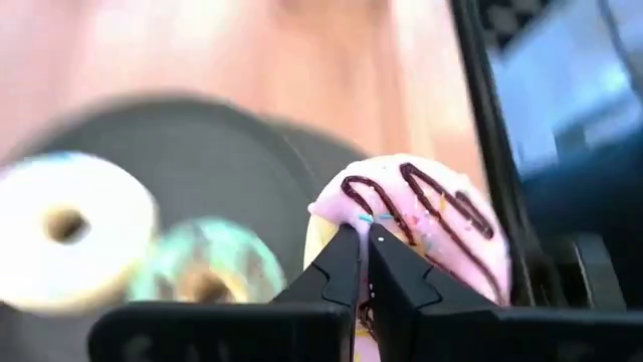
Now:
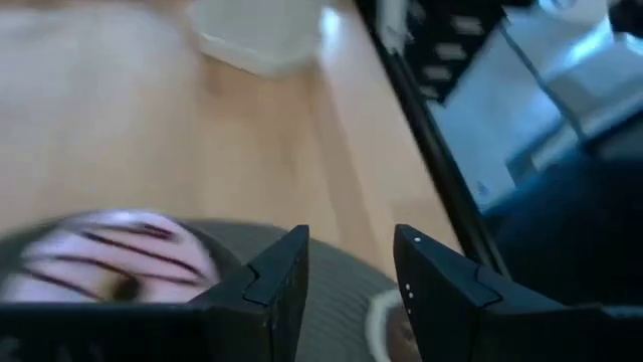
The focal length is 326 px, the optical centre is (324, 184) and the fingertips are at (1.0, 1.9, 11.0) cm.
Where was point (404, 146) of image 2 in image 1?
[455, 87]
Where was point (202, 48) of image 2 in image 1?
out of view
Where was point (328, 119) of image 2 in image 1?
[387, 47]
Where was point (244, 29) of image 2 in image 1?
out of view
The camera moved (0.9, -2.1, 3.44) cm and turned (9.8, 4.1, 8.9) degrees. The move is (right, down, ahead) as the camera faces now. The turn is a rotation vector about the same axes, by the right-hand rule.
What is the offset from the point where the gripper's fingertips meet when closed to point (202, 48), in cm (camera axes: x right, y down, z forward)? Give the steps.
Match in image 1: out of view, so can't triangulate
Depth ≈ 29.4 cm
Right of the camera = (x − centre x) × depth ÷ focal length = (202 − 324) × 29.4 ÷ 326 = -11.0 cm
Down from the camera = (y − centre y) × depth ÷ focal length = (48 − 184) × 29.4 ÷ 326 = -12.3 cm
Offset = (right, down, depth) − fingertips = (-11.0, -12.3, 29.4) − (1.0, 1.9, 11.0) = (-12.0, -14.2, 18.4) cm
Between the fingers? no
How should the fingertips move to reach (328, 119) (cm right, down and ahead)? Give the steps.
Match in image 1: (387, 47)
Lens distortion: small, but the point shifts too little to triangulate reliably
Depth ≈ 29.3 cm
Right of the camera = (x − centre x) × depth ÷ focal length = (328 − 324) × 29.3 ÷ 326 = 0.4 cm
Down from the camera = (y − centre y) × depth ÷ focal length = (119 − 184) × 29.3 ÷ 326 = -5.8 cm
Offset = (right, down, depth) − fingertips = (0.4, -5.8, 29.3) − (1.0, 1.9, 11.0) = (-0.6, -7.7, 18.3) cm
Between the fingers? no
